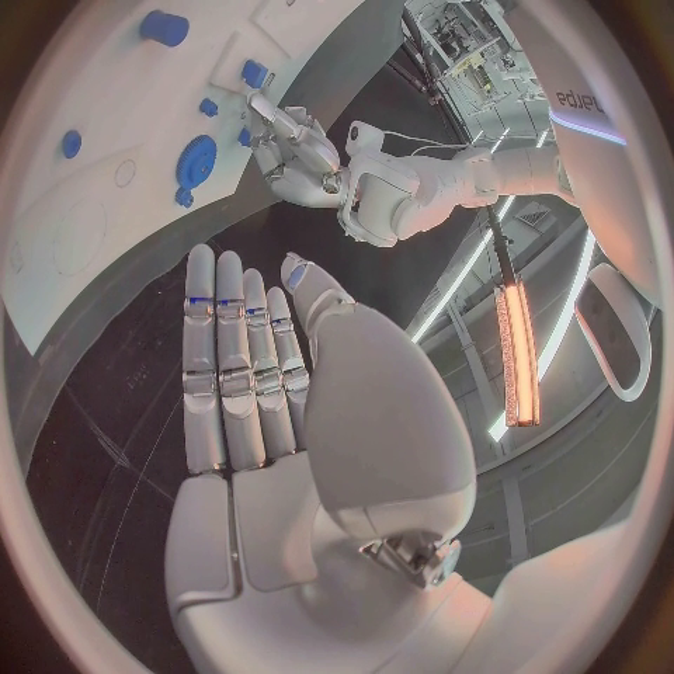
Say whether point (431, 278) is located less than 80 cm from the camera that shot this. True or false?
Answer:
False.
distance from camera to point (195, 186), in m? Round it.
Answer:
0.19 m.
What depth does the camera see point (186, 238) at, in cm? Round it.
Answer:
27 cm.
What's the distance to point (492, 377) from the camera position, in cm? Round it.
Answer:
203 cm.
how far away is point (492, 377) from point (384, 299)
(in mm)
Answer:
2137 mm.
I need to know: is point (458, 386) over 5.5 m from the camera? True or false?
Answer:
False.
